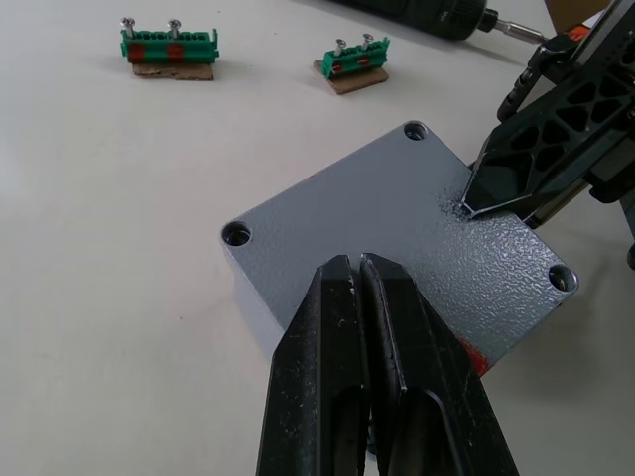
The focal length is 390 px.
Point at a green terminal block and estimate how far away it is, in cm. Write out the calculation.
Pixel: (358, 59)
Opposite edges: (353, 46), (358, 70)
Span in pixels = sqrt((358 - 353)^2 + (70 - 46)^2) = 25 px
Physical span: about 1.4 cm
Depth = focal length * physical span / span in pixels = 390 * 1.4 / 25 = 21.8 cm
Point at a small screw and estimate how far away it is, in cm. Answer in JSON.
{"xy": [173, 24], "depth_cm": 19.7}
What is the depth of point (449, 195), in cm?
12.3
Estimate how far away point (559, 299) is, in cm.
10.8
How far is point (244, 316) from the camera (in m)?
0.153
